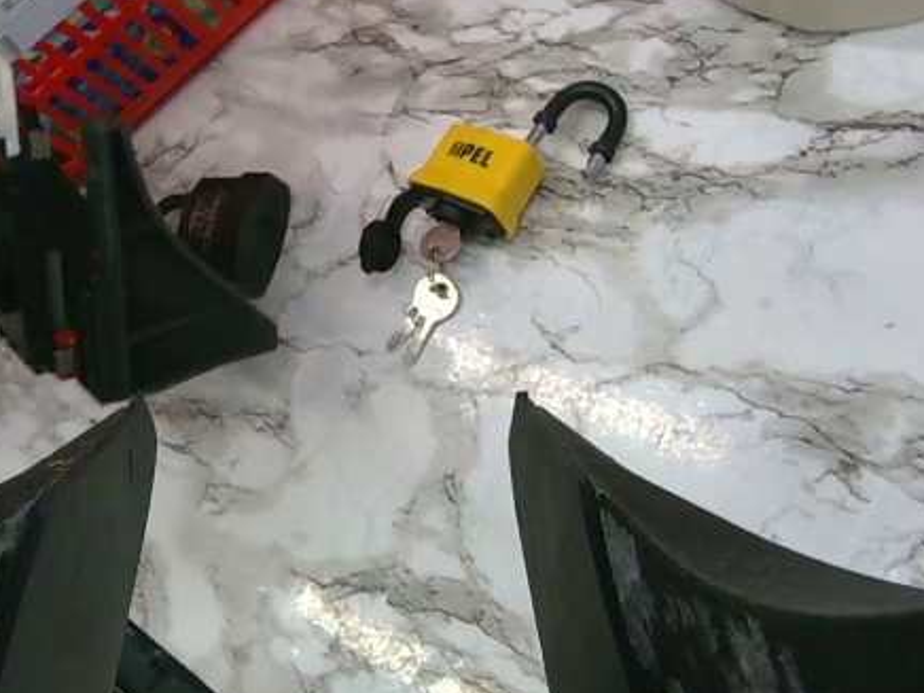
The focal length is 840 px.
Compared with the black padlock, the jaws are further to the right in the image.
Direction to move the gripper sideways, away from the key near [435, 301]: left.
